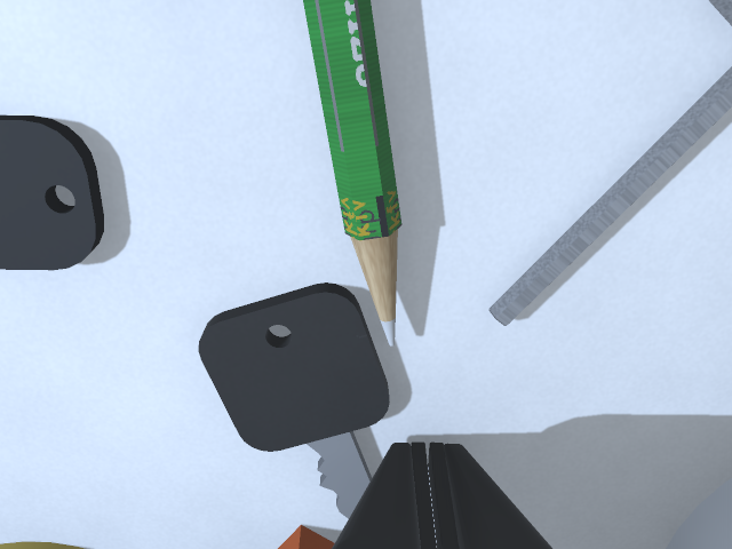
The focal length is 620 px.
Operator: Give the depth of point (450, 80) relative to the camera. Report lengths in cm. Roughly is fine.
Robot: Depth: 8 cm.
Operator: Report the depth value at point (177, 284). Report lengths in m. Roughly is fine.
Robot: I'd say 0.09 m.
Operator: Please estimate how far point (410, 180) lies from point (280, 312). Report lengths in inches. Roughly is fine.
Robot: Around 1 in, point to point.
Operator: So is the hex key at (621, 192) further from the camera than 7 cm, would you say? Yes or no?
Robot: yes
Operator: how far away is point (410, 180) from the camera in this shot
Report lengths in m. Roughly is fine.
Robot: Approximately 0.09 m.
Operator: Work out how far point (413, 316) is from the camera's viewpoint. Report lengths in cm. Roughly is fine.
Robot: It's about 10 cm away.
